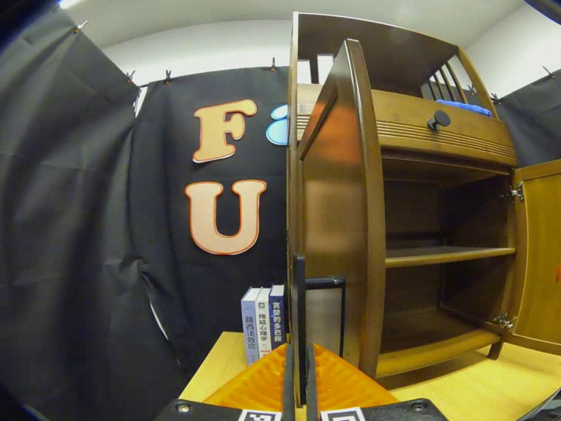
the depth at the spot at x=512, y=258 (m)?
0.394
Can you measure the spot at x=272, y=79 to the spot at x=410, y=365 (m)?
1.237
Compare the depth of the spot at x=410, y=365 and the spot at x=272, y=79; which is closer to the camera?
spot at x=410, y=365
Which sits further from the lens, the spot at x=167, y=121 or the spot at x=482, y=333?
spot at x=167, y=121
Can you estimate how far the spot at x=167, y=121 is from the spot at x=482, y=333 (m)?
1.427
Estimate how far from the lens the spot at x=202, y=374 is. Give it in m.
0.482
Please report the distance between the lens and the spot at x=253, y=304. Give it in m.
0.564
